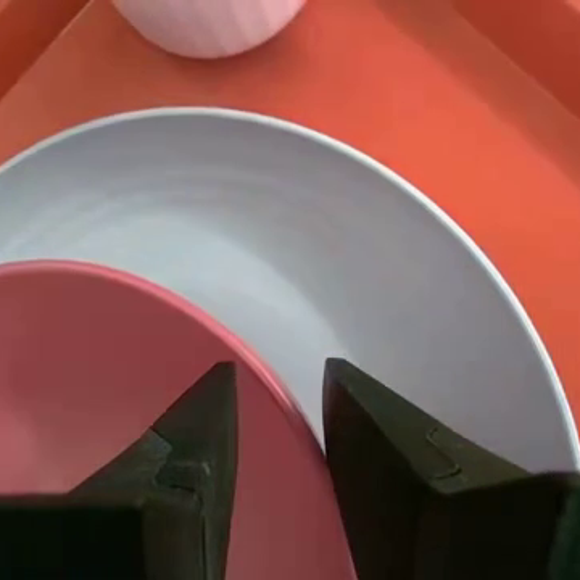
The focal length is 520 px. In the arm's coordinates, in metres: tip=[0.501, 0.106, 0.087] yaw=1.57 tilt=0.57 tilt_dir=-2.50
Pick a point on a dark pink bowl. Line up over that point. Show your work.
Dark pink bowl: pixel (26, 371)
Spot straight below the gripper: (278, 381)
Gap right in the image ~ -0.075 m
Gap up in the image ~ -0.001 m
Image right, in the arm's axes = (cos(yaw), sin(yaw)) = (cos(1.57), sin(1.57)) = (0.001, 1.000)
Image up, in the arm's axes = (-sin(yaw), cos(yaw)) = (-1.000, 0.001)
Move = gap right * image right + gap up * image up = -0.075 * (0.001, 1.000) + (-0.001) * (-1.000, 0.001) = (0.001, -0.075) m
New position = tip + move = (0.501, 0.106) + (0.001, -0.075) = (0.502, 0.031) m
Length of the move = sqrt(0.001**2 + (-0.075)**2) = 0.075 m
Lined up to begin with (within 0.02 m)? 0.075 >= 0.02, so no
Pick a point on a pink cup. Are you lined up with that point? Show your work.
Pink cup: pixel (202, 29)
Spot straight below the gripper: (278, 381)
Gap right in the image ~ -0.038 m
Gap up in the image ~ 0.112 m
Image right, in the arm's axes = (cos(yaw), sin(yaw)) = (cos(1.57), sin(1.57)) = (0.001, 1.000)
Image up, in the arm's axes = (-sin(yaw), cos(yaw)) = (-1.000, 0.001)
Move = gap right * image right + gap up * image up = -0.038 * (0.001, 1.000) + 0.112 * (-1.000, 0.001) = (-0.112, -0.038) m
New position = tip + move = (0.501, 0.106) + (-0.112, -0.038) = (0.389, 0.068) m
Length of the move = sqrt((-0.112)**2 + (-0.038)**2) = 0.118 m
Lined up (within 0.02 m)? 0.118 >= 0.02, so no
